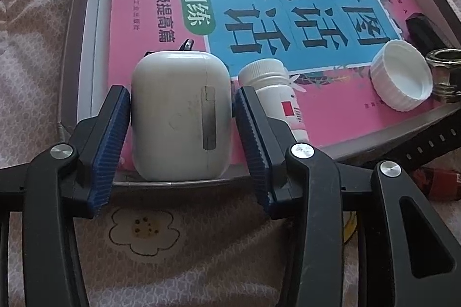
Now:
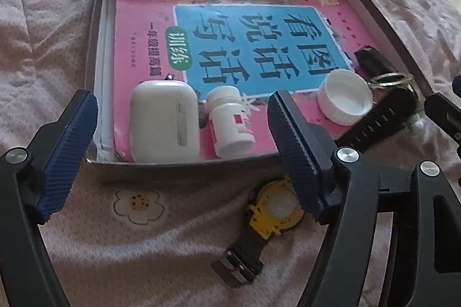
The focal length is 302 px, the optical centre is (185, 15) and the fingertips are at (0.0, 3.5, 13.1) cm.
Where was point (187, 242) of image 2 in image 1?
[213, 283]
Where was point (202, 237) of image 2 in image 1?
[232, 272]
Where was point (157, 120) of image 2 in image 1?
[172, 110]
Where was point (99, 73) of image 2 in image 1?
[89, 38]
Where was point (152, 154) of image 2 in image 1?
[165, 162]
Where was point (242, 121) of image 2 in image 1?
[293, 111]
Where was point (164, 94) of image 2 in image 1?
[184, 71]
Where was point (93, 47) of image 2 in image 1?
[81, 2]
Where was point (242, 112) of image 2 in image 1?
[292, 97]
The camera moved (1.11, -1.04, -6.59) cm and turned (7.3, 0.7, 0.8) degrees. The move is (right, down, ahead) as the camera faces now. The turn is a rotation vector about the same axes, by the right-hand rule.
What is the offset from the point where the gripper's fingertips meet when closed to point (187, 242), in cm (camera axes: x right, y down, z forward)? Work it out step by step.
In image 1: (213, 283)
Lens distortion: too large to triangulate
Depth ≈ 14.1 cm
Right of the camera ≈ 0.1 cm
Down from the camera ≈ 13.4 cm
From the fingertips = (right, down, depth) - fingertips = (0.1, 13.4, 14.1) - (0.0, 3.5, 13.1) = (0.1, 9.9, 1.0) cm
Would the fingertips close on that exact spot? no
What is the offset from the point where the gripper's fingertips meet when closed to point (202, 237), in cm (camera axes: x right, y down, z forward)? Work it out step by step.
In image 1: (232, 272)
Lens distortion: too large to triangulate
Depth ≈ 14.5 cm
Right of the camera ≈ 1.0 cm
Down from the camera ≈ 13.3 cm
From the fingertips = (right, down, depth) - fingertips = (1.0, 13.3, 14.5) - (0.0, 3.5, 13.1) = (1.0, 9.8, 1.4) cm
Would the fingertips close on that exact spot? no
